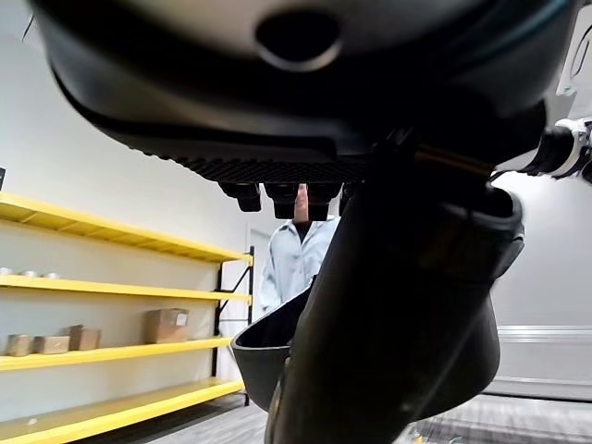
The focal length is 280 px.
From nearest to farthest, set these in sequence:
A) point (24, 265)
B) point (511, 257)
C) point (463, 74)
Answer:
point (463, 74), point (511, 257), point (24, 265)

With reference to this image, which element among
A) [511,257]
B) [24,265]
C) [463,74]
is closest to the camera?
[463,74]

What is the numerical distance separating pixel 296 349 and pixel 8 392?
6.706 ft

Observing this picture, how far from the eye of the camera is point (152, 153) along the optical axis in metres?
0.063

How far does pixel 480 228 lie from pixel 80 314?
82.19 inches

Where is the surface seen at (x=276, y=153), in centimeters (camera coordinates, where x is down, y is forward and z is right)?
(-1.7, 6.2, -0.7)

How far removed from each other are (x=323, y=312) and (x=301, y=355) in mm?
19

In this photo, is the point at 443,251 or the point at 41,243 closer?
the point at 443,251

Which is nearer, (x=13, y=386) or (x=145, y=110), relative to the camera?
(x=145, y=110)

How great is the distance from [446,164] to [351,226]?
0.028 m

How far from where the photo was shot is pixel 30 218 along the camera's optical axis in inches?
50.37

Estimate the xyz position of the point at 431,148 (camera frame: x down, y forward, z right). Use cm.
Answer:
(-1.8, 6.1, 2.7)

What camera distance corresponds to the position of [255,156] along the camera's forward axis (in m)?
0.063

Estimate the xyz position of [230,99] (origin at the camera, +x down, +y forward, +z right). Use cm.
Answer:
(-2.5, 5.4, -1.5)

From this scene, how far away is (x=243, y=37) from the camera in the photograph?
48 millimetres

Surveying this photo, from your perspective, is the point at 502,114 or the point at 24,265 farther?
the point at 24,265

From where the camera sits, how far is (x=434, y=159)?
6.2 cm

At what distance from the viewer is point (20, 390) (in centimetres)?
136.5

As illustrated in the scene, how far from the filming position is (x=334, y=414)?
8.5 cm

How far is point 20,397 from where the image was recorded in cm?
136.3

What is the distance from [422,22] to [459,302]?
61 millimetres

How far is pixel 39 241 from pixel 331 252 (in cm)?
187.1

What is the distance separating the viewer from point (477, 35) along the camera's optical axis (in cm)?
4.5
